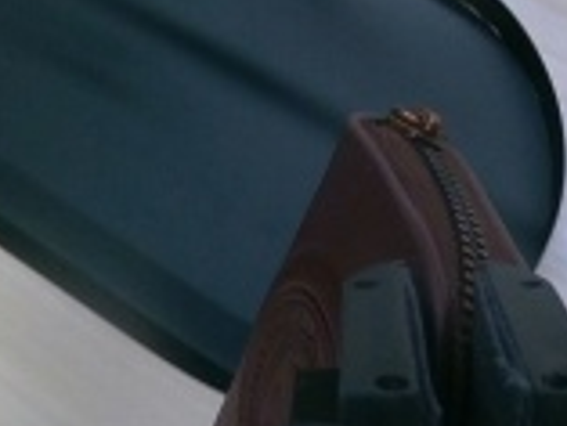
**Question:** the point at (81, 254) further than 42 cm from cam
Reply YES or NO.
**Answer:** NO.

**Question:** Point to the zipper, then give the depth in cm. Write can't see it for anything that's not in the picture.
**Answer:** (456, 229), 13 cm

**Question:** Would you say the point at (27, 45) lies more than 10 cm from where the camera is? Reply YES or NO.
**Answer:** YES.

